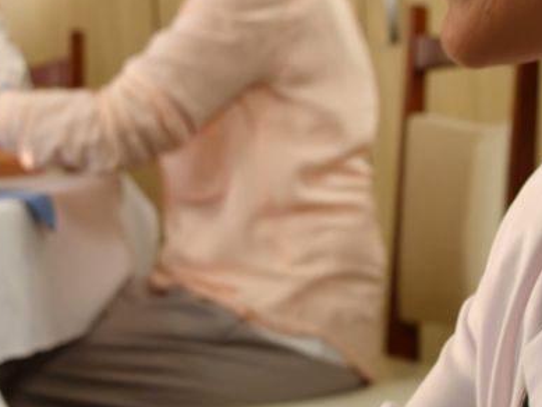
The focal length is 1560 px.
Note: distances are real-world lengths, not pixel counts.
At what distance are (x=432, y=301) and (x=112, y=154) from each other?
1.94ft

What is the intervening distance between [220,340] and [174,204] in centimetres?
32

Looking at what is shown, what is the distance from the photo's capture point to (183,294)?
94.2 inches

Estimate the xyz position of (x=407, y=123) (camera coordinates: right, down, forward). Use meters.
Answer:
(0.24, -0.14, 2.76)

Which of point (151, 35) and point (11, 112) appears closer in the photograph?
point (11, 112)

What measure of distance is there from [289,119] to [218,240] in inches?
8.5

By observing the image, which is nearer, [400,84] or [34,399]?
[34,399]

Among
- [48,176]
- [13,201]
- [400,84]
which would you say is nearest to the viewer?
[13,201]

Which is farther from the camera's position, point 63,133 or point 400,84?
point 400,84

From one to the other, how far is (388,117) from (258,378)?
5.09ft

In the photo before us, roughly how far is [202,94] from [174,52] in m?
0.08

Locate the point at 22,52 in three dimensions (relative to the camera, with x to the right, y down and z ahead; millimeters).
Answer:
(-606, -370, 3777)

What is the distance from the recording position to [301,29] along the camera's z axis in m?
2.43

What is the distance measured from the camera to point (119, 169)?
2.49m

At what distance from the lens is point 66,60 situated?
11.5ft

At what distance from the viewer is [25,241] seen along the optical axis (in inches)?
85.4

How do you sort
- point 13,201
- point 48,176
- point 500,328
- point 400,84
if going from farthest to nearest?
point 400,84, point 48,176, point 13,201, point 500,328

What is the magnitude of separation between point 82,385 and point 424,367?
0.56 meters

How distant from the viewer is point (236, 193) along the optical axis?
2437 mm

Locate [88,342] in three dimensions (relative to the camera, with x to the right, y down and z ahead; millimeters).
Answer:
(-276, 211, 2362)

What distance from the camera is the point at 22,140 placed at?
2480mm

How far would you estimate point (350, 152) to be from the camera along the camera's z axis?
2.44 meters

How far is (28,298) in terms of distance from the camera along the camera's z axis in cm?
216
